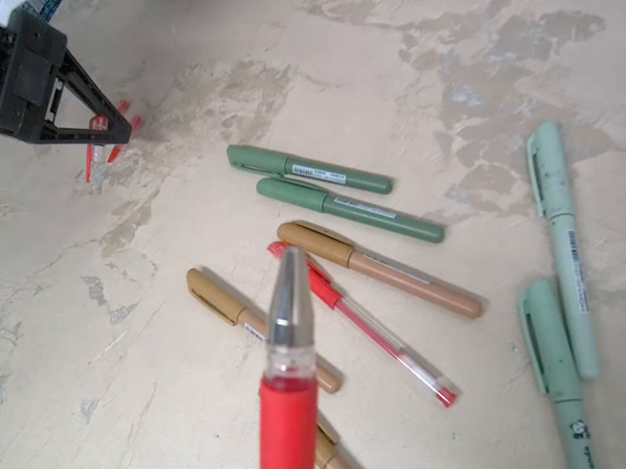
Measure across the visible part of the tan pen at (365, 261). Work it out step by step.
Real size: about 13.6 cm
Edges: (281, 225), (482, 312)
Size in pixels = sqrt((482 - 281)^2 + (312 - 225)^2) = 219 px
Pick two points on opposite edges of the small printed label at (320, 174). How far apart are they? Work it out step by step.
Real size: about 4.2 cm
Edges: (291, 168), (346, 180)
Size in pixels = sqrt((346 - 291)^2 + (180 - 168)^2) = 56 px
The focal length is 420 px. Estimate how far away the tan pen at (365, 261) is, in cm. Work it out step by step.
Distance from the camera = focal length * real size / size in pixels = 420 * 13.6 / 219 = 26.1 cm
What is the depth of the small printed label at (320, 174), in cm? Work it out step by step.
Distance from the camera = focal length * real size / size in pixels = 420 * 4.2 / 56 = 31.5 cm
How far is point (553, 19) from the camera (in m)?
0.281
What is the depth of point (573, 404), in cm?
19.6
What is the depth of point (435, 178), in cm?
27.5
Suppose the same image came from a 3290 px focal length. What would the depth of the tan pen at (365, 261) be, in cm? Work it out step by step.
Distance from the camera = focal length * real size / size in pixels = 3290 * 13.6 / 219 = 204.3 cm
